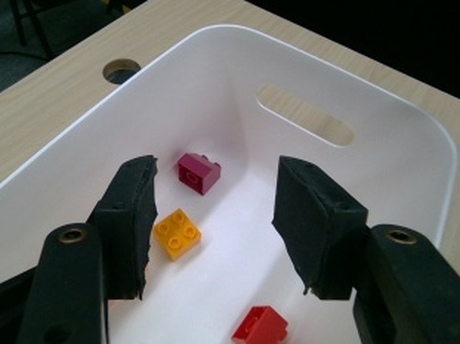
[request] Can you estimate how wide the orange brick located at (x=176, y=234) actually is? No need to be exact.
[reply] roughly 3 cm
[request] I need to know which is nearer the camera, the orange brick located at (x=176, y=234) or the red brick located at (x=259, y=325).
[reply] the red brick
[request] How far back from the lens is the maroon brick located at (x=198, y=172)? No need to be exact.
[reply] roughly 30 cm
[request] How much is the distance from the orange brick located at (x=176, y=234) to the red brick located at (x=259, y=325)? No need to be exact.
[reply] roughly 10 cm
